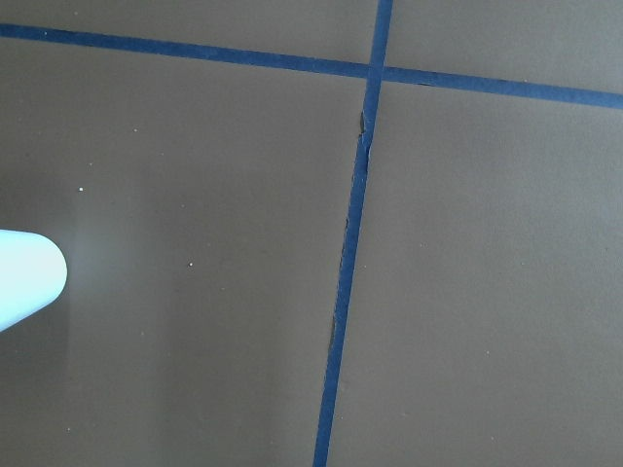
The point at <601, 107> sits 31.5 centimetres from the camera.
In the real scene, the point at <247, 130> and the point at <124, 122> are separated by 9.3 centimetres, point to point.
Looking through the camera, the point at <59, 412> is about 35.1 centimetres away.
